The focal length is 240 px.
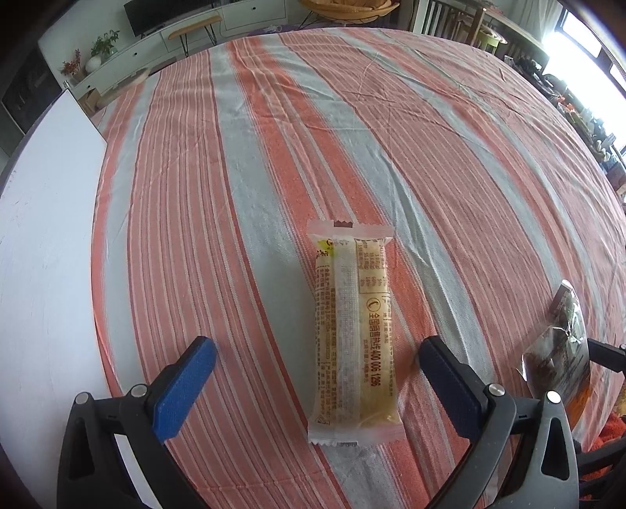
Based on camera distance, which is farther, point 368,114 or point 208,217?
point 368,114

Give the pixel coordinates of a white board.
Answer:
[43,255]

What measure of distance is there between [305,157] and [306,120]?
0.043 meters

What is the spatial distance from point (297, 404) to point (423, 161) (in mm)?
172

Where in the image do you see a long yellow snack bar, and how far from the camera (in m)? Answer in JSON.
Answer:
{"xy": [353, 332], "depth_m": 0.101}

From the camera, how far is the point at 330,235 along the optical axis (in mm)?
119

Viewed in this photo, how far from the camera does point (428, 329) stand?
114 mm

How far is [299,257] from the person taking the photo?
12.6 cm

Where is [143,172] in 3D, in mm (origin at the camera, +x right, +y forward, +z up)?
(-142, 150, 81)

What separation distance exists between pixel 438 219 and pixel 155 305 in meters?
0.178

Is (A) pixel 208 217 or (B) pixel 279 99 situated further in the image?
(B) pixel 279 99

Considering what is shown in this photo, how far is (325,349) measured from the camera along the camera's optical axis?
0.328ft

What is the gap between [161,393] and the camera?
0.063m

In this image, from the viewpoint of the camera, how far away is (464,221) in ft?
0.440

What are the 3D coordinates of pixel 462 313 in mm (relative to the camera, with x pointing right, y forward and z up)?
(82, 116, -24)

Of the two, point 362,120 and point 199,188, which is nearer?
point 199,188

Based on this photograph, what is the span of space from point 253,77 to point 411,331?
27.0 cm

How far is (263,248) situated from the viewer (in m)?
0.128

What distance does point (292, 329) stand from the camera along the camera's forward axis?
11.5cm
